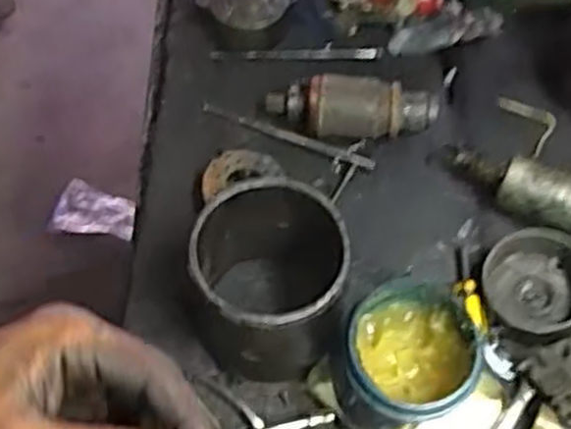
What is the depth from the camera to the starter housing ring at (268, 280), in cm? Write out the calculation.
Edge pixels: (268, 177), (268, 383)
Actual size across the line of sight ≈ 14.8 cm
Size in the image = 383 - 177 = 206 px
Focal length ≈ 780 px
Distance from the camera = focal length · actual size / size in the image = 780 · 14.8 / 206 = 56.0 cm
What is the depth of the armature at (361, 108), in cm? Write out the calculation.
Edge pixels: (264, 101), (438, 116)
Actual size across the line of sight ≈ 15.6 cm
Size in the image = √((438 - 264)² + (116 - 101)²) = 175 px
Distance from the camera = focal length · actual size / size in the image = 780 · 15.6 / 175 = 69.5 cm
